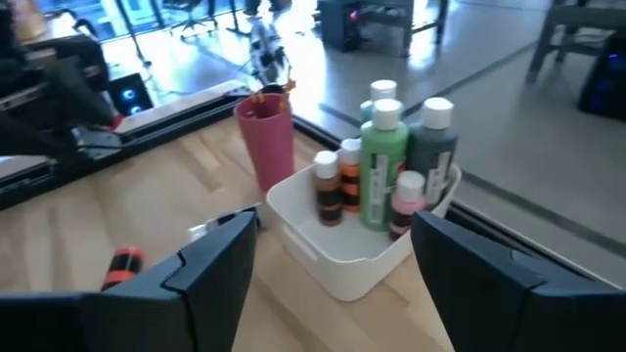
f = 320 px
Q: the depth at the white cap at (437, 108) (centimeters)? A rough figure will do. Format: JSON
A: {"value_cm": 30}
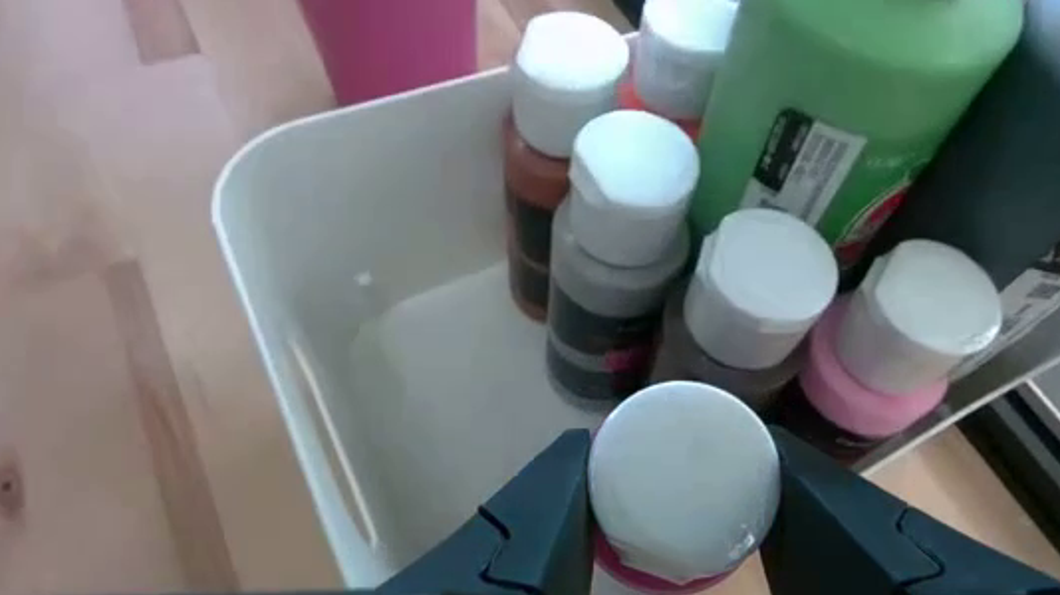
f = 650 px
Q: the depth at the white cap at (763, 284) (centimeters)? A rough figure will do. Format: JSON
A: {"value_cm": 12}
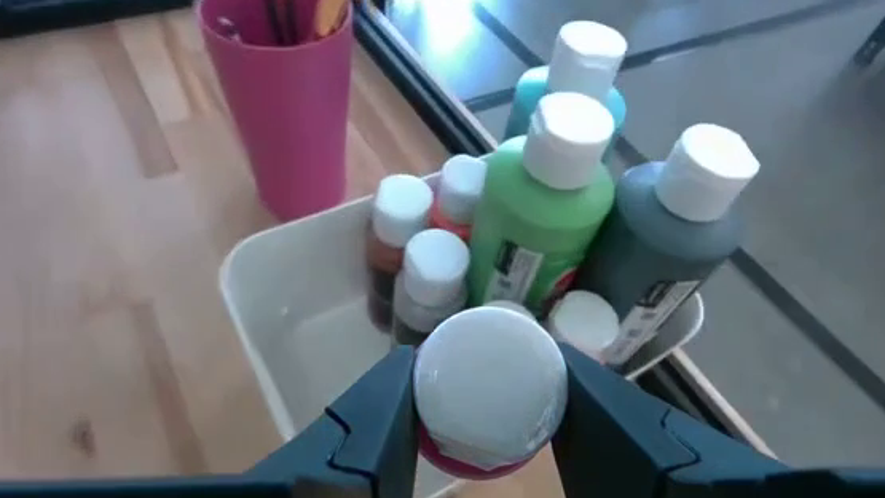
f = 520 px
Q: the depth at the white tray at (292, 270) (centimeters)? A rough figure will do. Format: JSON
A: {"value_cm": 27}
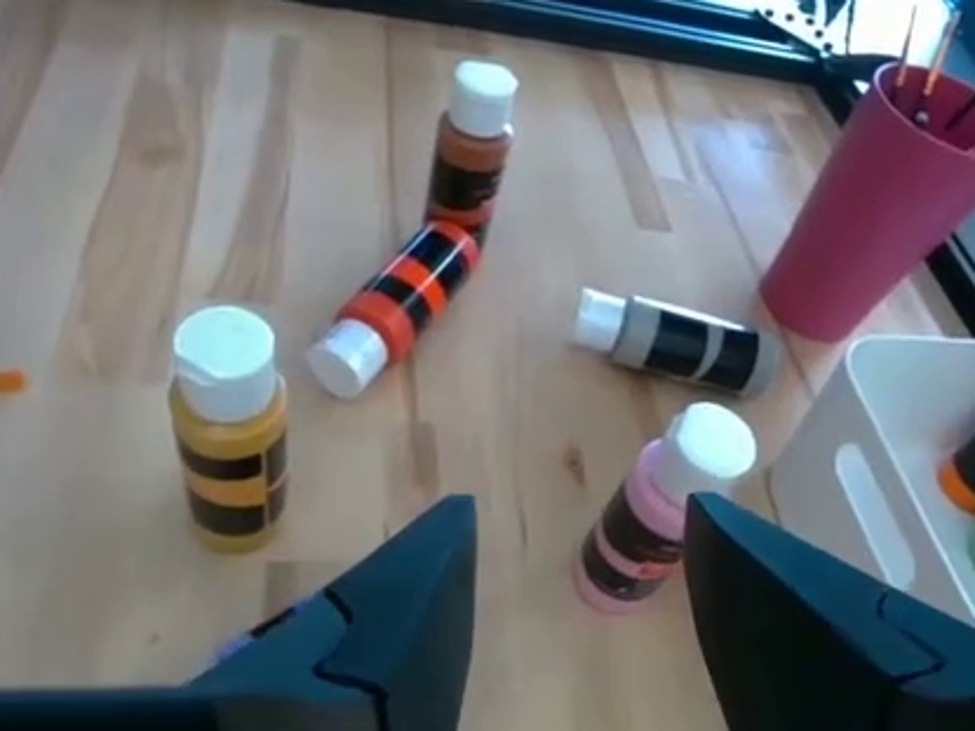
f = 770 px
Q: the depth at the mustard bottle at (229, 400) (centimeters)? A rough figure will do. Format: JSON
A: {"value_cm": 21}
